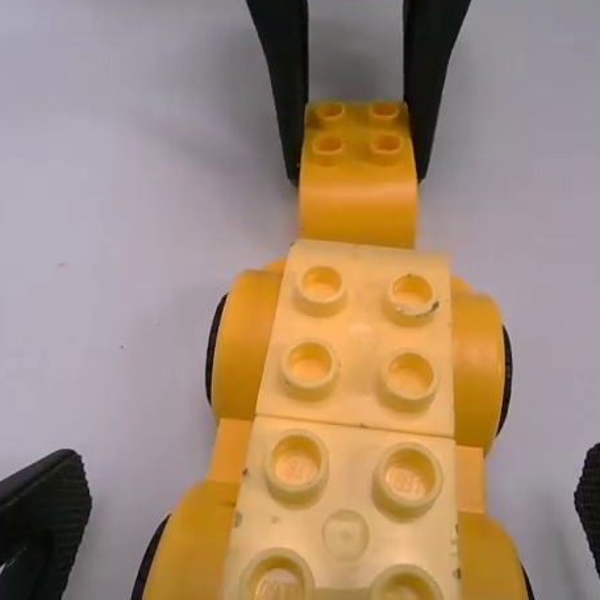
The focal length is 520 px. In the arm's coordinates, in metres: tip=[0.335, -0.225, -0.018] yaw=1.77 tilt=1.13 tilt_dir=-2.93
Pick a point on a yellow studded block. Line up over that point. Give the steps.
Yellow studded block: at (361, 349)
Going straight down, the gripper lands at: (334, 475)
Offset right in the image ≈ 0.005 m
Offset up in the image ≈ 0.014 m
Image right, in the arm's axes = (cos(yaw), sin(yaw)) = (cos(1.77), sin(1.77)) = (-0.198, 0.980)
Image up, in the arm's axes = (-sin(yaw), cos(yaw)) = (-0.980, -0.198)
Move = offset right × image right + offset up × image up = 0.005 × (-0.198, 0.980) + 0.014 × (-0.980, -0.198) = (-0.015, 0.002) m
New position = tip + move = (0.335, -0.225) + (-0.015, 0.002) = (0.320, -0.223) m
Distance to move = √((-0.015)² + 0.002²) = 0.015 m
Lined up before the move (within 0.02 m)? 0.015 < 0.02, so yes
